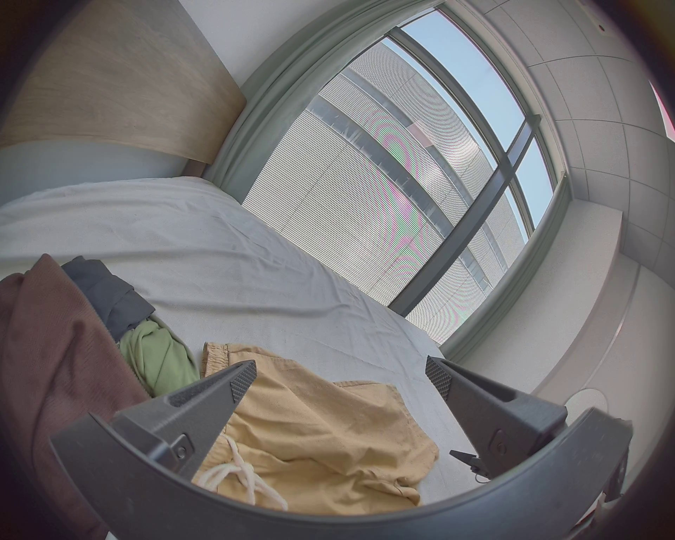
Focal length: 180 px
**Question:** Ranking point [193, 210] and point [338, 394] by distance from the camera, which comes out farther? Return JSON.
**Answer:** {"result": "point [193, 210]"}

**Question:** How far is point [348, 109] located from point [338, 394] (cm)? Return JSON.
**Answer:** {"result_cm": 133.9}

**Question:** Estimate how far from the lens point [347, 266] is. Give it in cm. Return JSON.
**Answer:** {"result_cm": 125.3}

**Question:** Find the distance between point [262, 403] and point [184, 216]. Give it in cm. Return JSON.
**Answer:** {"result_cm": 52.7}

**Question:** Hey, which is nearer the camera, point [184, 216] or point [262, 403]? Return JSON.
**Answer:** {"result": "point [262, 403]"}

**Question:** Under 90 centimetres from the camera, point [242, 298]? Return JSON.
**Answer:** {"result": true}

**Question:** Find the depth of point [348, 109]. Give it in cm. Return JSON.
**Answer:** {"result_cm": 88.5}

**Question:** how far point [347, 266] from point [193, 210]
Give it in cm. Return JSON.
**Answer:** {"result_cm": 95.7}

